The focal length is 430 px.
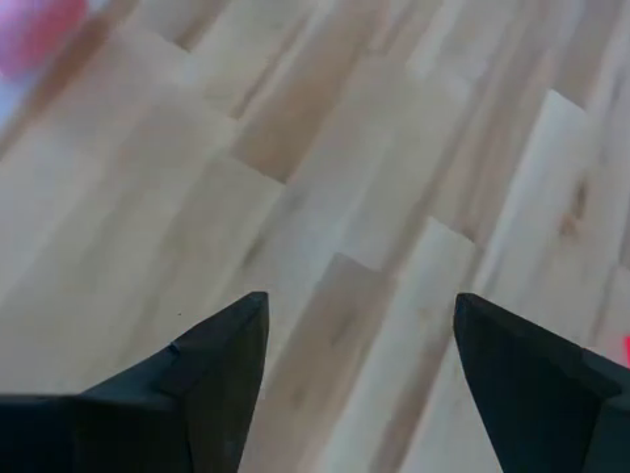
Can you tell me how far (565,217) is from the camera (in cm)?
28.7

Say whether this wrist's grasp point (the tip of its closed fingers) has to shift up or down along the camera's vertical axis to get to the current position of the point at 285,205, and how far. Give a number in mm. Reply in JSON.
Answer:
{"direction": "up", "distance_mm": 38}

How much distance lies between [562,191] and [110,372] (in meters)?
0.30

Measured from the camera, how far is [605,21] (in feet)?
1.12

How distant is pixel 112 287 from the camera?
222mm

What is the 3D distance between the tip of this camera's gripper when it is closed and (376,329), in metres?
0.14

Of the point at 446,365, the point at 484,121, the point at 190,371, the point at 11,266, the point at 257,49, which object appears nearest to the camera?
the point at 190,371

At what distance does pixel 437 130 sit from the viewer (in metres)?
0.28

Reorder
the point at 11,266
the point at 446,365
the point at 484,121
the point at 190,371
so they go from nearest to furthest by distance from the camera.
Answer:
the point at 190,371
the point at 11,266
the point at 446,365
the point at 484,121

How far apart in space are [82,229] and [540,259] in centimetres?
27.7

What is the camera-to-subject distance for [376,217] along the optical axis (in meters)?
0.26

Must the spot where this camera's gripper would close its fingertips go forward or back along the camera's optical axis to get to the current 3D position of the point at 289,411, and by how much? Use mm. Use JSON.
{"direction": "forward", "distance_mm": 115}

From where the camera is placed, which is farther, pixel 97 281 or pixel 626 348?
pixel 626 348

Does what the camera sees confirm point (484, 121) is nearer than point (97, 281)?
No

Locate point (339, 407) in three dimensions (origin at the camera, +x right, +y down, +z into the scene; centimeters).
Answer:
(1.3, 9.3, 23.0)

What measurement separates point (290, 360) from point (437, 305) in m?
0.09

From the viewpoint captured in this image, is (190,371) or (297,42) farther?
(297,42)

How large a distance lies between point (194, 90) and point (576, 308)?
280 mm

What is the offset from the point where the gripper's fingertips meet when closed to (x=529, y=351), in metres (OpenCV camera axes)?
(0.024, 0.000, -0.035)

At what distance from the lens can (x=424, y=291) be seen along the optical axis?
0.836 ft

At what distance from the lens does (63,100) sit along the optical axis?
0.788ft

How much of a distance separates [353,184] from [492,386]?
0.614ft

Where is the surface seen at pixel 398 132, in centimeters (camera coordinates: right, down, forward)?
(5.5, -6.8, 27.7)

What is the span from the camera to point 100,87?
246 millimetres

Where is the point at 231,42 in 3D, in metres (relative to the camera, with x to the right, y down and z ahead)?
(-0.052, -0.121, 0.269)

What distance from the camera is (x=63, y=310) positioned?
21.5 cm

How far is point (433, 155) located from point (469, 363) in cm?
20.4
